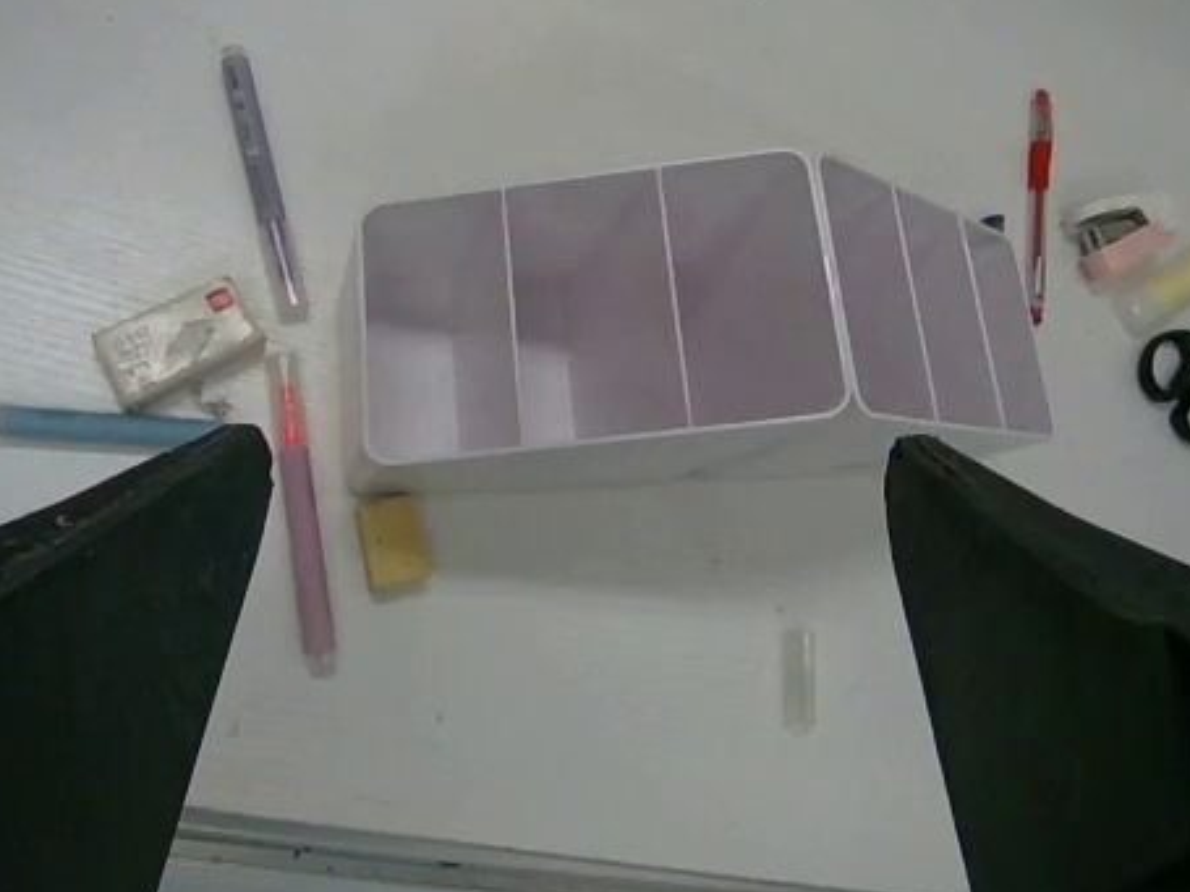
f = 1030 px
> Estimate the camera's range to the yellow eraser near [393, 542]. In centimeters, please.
38.5 centimeters
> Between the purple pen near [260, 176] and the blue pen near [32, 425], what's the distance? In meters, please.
0.128 meters
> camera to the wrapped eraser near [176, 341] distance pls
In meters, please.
0.374 meters
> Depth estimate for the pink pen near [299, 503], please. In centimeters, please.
38.1 centimeters
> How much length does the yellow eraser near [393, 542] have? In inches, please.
1.5 inches
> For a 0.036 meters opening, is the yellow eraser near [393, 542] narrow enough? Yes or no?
yes
